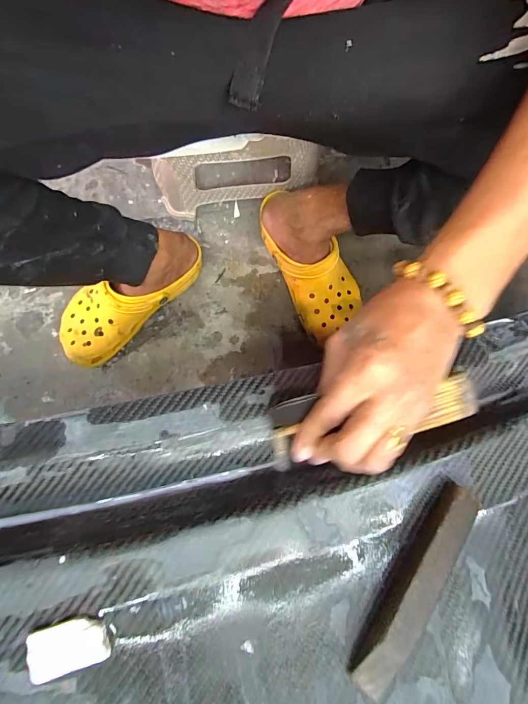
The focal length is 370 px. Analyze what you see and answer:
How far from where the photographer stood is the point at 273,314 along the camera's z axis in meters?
0.628

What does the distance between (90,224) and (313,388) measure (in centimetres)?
29.1

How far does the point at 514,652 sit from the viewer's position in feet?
0.806

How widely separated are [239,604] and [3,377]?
1.774 feet

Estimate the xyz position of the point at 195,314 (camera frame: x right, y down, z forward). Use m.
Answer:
(-0.114, -0.063, 0.622)

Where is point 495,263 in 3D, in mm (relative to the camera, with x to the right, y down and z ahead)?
(153, -58, 247)

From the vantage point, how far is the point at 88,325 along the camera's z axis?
0.563 m

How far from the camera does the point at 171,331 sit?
0.616m

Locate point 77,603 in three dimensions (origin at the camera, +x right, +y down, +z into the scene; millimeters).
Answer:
(-122, 165, 244)

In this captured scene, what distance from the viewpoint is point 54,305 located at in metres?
0.618

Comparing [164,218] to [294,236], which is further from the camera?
[164,218]

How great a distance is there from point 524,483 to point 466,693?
0.141 meters

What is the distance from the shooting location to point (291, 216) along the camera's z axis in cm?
53.4

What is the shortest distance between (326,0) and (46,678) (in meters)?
0.518

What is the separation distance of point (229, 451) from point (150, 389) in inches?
13.49

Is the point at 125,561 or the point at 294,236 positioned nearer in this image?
the point at 125,561

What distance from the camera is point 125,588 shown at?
0.810 ft

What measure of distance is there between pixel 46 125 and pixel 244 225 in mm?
404

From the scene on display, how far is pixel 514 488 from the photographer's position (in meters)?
0.277

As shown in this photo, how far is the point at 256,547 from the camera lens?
0.255 m

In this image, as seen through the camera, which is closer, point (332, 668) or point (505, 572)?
point (332, 668)

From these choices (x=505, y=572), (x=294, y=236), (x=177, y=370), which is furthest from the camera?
(x=177, y=370)

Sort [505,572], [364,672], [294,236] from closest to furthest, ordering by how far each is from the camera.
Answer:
[364,672]
[505,572]
[294,236]
